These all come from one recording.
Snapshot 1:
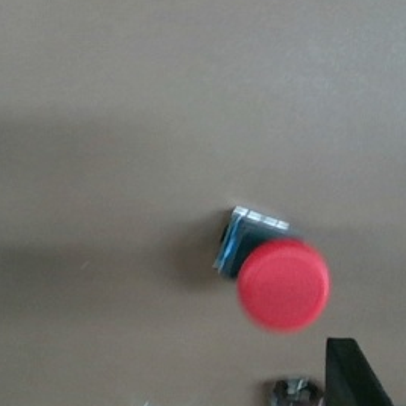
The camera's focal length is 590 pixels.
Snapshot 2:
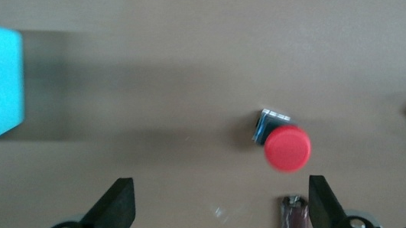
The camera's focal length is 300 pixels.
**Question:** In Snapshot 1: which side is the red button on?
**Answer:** Right.

